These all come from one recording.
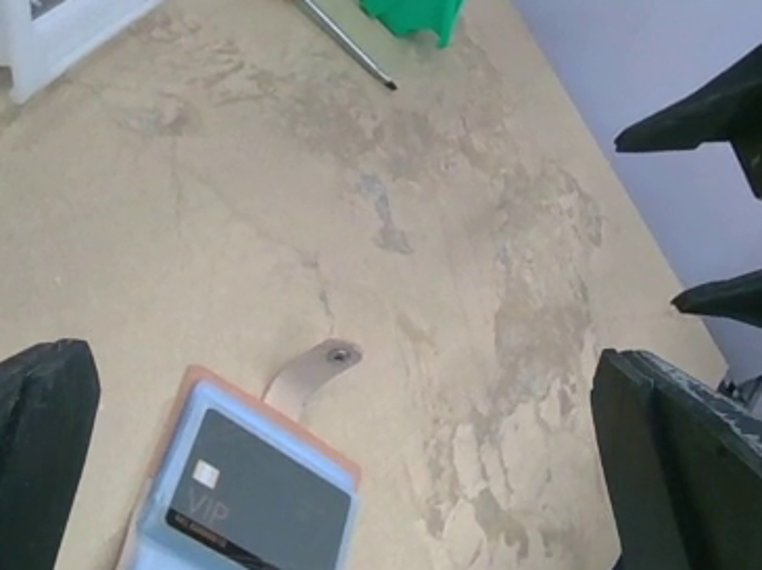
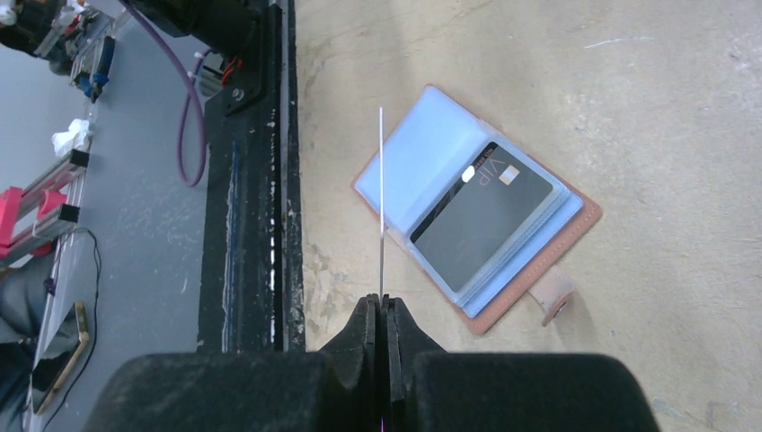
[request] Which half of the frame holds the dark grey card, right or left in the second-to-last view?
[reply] left
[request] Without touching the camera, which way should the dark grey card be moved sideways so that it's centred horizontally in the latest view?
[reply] left
